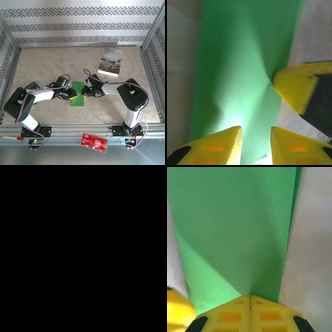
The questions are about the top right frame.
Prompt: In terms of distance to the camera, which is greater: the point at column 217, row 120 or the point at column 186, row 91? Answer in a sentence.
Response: Depth comparison of the point at column 217, row 120 and the point at column 186, row 91: the farther is the point at column 217, row 120.

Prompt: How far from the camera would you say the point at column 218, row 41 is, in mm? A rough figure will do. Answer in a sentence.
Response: The point at column 218, row 41 lies at roughly 83mm from the camera.

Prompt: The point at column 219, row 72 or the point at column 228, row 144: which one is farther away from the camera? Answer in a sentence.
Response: Of the point at column 219, row 72 and the point at column 228, row 144, the more remote from the camera is the point at column 219, row 72.

